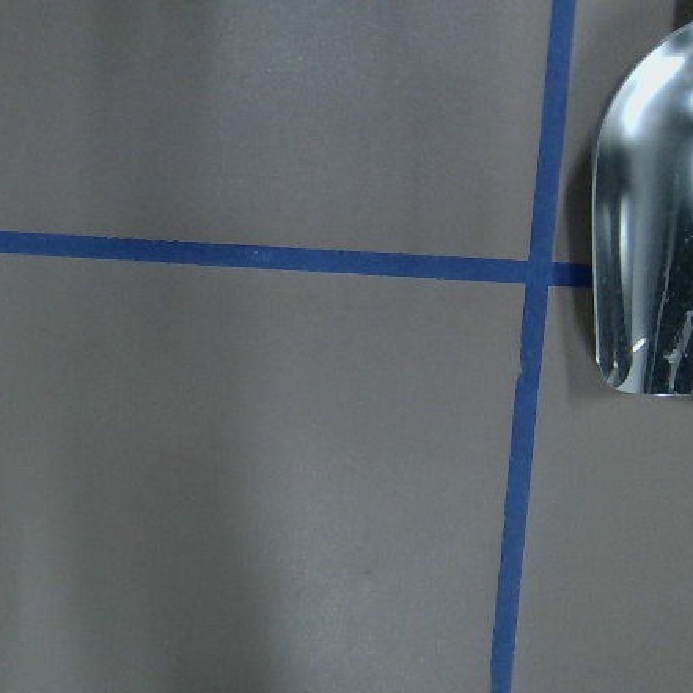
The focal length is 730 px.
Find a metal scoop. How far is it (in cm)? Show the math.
Location: (671, 205)
Endpoints: (669, 35), (669, 395)
Apparent size = 395 − 35 = 360 px
True size ≈ 14.3 cm
Depth = focal length × true size ÷ apparent size = 730 × 14.3 ÷ 360 = 29.0 cm
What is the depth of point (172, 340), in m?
0.329
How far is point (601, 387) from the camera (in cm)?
31.9
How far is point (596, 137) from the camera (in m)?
0.295
